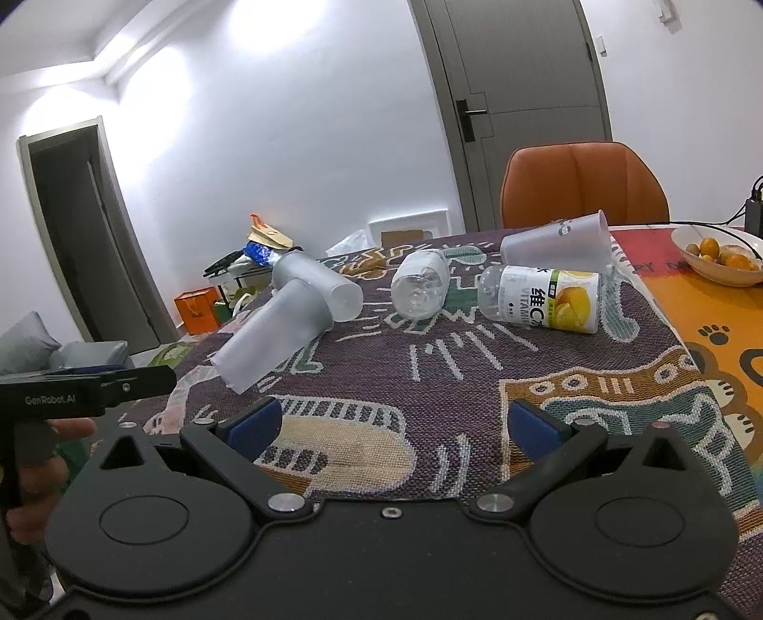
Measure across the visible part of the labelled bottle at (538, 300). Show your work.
Actual size ≈ 5.7 cm
Endpoints: (535, 326), (542, 268)
Size in the image = √((542 − 535)² + (326 − 268)²) = 58 px
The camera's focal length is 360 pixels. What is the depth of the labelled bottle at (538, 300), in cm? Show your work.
Depth = focal length × actual size / size in the image = 360 × 5.7 / 58 = 35.4 cm
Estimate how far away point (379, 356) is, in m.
0.389
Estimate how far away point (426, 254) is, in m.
0.452
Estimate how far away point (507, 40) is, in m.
1.298
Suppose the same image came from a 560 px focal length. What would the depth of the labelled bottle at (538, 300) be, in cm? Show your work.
Depth = focal length × actual size / size in the image = 560 × 5.7 / 58 = 55.0 cm
